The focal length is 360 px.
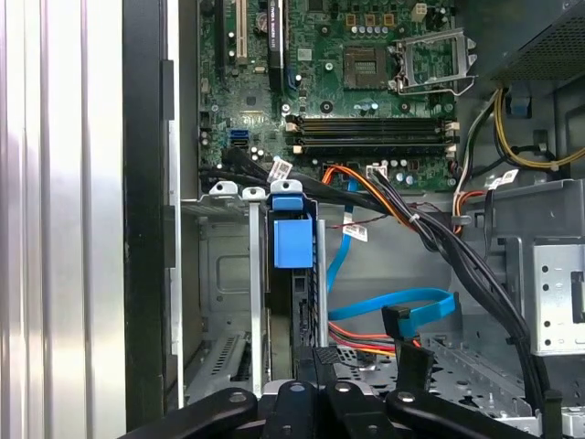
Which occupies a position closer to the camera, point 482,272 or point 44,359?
point 44,359

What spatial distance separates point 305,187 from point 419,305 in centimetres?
12.8

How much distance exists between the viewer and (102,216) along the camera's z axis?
17.9cm

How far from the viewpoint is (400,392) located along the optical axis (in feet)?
0.359

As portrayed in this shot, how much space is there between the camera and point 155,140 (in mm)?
181

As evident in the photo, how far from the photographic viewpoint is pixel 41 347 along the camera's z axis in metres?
0.177

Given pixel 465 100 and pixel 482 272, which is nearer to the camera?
pixel 482 272

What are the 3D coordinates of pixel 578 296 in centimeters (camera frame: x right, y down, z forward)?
(15.9, 4.0, 19.9)

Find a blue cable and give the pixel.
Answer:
(396, 298)

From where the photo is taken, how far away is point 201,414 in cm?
10.1

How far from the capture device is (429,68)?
13.67 inches

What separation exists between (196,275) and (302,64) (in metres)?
0.222

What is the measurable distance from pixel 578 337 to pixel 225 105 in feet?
1.032

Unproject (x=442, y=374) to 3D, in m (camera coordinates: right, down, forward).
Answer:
(0.117, 0.116, 0.278)

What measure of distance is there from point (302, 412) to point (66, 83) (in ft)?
0.614

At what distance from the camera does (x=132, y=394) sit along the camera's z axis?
0.579 ft

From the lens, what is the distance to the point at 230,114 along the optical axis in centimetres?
33.9

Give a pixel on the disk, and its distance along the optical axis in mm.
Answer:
(309,307), 206 mm

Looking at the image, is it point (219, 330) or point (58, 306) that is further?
point (219, 330)
